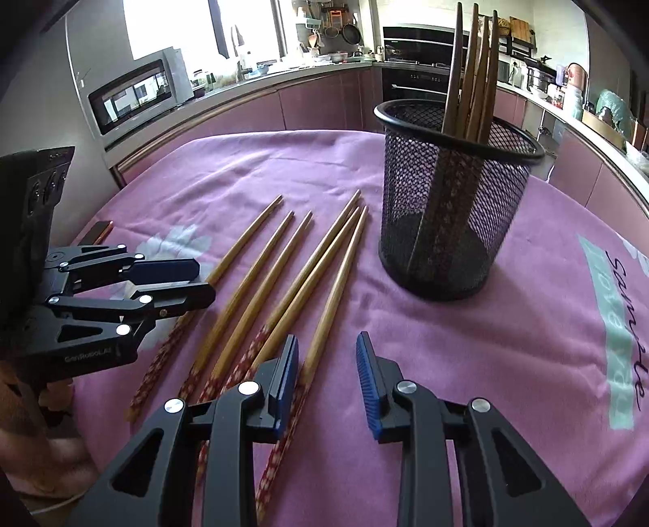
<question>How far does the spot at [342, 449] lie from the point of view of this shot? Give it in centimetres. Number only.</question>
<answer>9.5</answer>
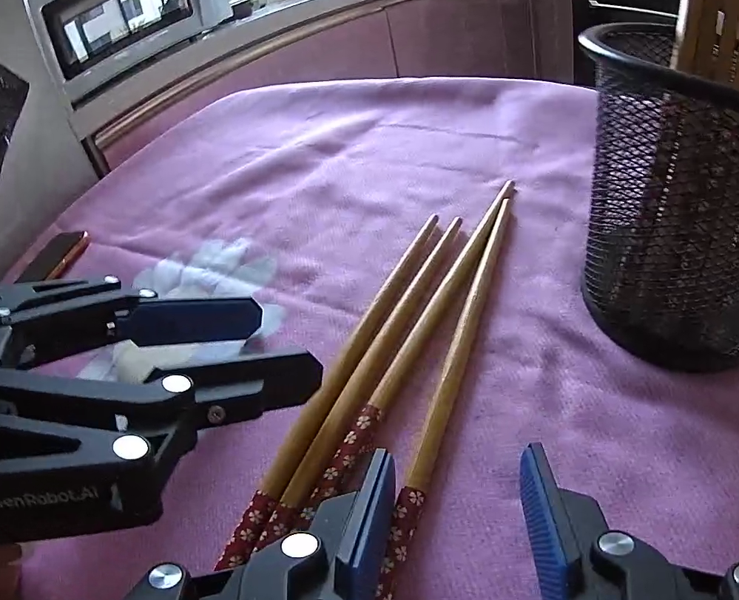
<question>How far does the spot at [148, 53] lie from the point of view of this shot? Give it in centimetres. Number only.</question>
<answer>67.0</answer>
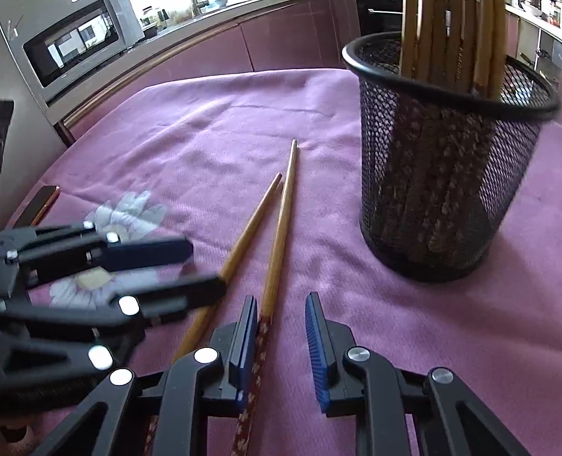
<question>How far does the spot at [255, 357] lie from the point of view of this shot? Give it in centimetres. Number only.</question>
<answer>11.6</answer>
